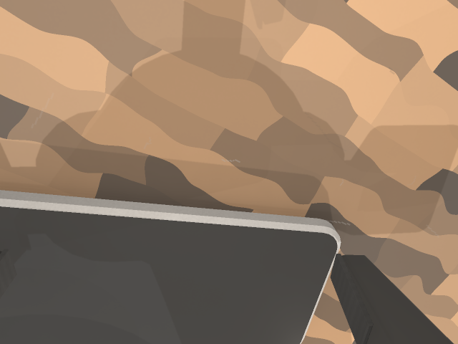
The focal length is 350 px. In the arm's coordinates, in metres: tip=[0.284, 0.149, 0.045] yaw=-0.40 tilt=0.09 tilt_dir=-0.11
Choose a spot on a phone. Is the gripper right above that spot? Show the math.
Phone: pixel (158, 272)
Where the gripper would land: (177, 234)
Error right in the picture ≈ -0.007 m
Error up in the picture ≈ -0.016 m
Picture right, in the arm's axes = (cos(yaw), sin(yaw)) = (cos(-0.40), sin(-0.40)) = (0.921, -0.389)
Picture up, in the arm's axes = (-sin(yaw), cos(yaw)) = (0.389, 0.921)
Move = error right × picture right + error up × picture up = -0.007 × (0.921, -0.389) + (-0.016) × (0.389, 0.921) = (-0.013, -0.012) m
Target = tip + move = (0.284, 0.149) + (-0.013, -0.012) = (0.271, 0.137) m
Distance to move = √((-0.013)² + (-0.012)²) = 0.018 m
Lined up (within 0.02 m)? 0.018 < 0.02, so yes
